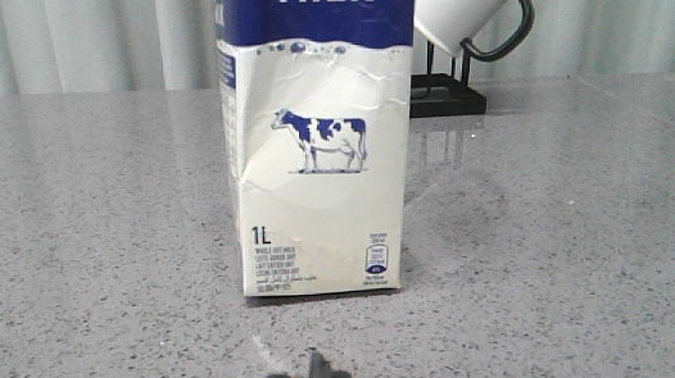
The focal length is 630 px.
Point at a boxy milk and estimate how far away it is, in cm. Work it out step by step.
Location: (318, 171)
Endpoints: (226, 144), (406, 144)
Size in pixels = 406 − 226 = 180 px
Physical size ≈ 7.4 cm
Distance from the camera = focal length × physical size / size in pixels = 630 × 7.4 / 180 = 25.9 cm
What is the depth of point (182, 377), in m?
0.242
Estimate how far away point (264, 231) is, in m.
0.269
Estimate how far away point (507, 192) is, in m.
0.408
